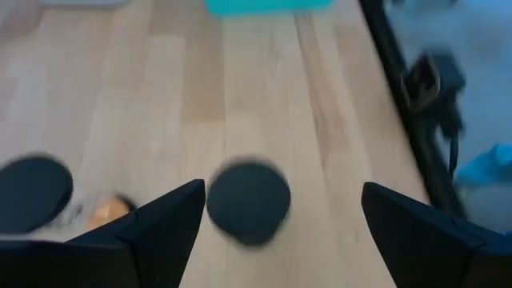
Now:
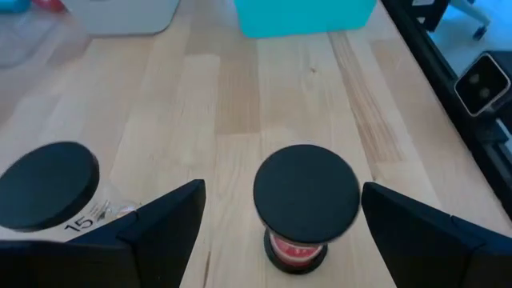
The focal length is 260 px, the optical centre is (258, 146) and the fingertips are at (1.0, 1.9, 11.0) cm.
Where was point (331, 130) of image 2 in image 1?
[289, 119]
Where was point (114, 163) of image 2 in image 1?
[84, 156]
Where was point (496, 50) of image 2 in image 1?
[436, 50]
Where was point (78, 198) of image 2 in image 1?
[57, 205]
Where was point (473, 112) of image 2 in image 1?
[414, 105]
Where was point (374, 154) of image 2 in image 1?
[325, 144]
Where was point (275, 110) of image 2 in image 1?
[239, 99]
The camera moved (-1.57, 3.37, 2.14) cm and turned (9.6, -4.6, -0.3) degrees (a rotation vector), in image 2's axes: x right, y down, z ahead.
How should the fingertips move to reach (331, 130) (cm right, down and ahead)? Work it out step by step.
Match in image 1: (289, 119)
Lens distortion: small
Without the rotation = (289, 119) rotated by (-9.6, 4.6, 0.3) degrees = (310, 163)
Shift in y = 163 - 130 = 33 px
Pixels from centre = 163 - 146 = 17 px
Depth = (focal length * move down - pixels from centre * move ahead) / shift = (260 * 3.37 - 17 * 2.14) / 33 = (876.2 - 36.38) / 33 = 839.82 / 33 = 25.4 cm
Right of the camera = (x - centre x) * depth / focal length = (331 - 258) * 25.4 / 260 = 7.1 cm
Down from the camera = (y - centre y) * depth / focal length = (130 - 146) * 25.4 / 260 = -1.6 cm
Offset = (right, down, depth) - fingertips = (7.1, -1.6, 25.4) - (1.0, 1.9, 11.0) = (6.1, -3.5, 14.4) cm
Would the fingertips close on that exact spot? no
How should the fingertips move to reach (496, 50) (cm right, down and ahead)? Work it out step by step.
Match in image 1: (436, 50)
Lens distortion: small
Without the rotation = (436, 50) rotated by (-9.6, 4.6, 0.3) degrees = (459, 94)
Shift in y = 94 - 50 = 44 px
Pixels from centre = 94 - 146 = -52 px
Depth = (focal length * move down - pixels from centre * move ahead) / shift = (260 * 3.37 - (-52) * 2.14) / 44 = (876.2 - (-111.28)) / 44 = 987.48 / 44 = 22.4 cm
Right of the camera: about 20.8 cm
Down from the camera: about -8.4 cm
Offset = (right, down, depth) - fingertips = (20.8, -8.4, 22.4) - (1.0, 1.9, 11.0) = (19.8, -10.3, 11.4) cm
Would the fingertips close on that exact spot? no
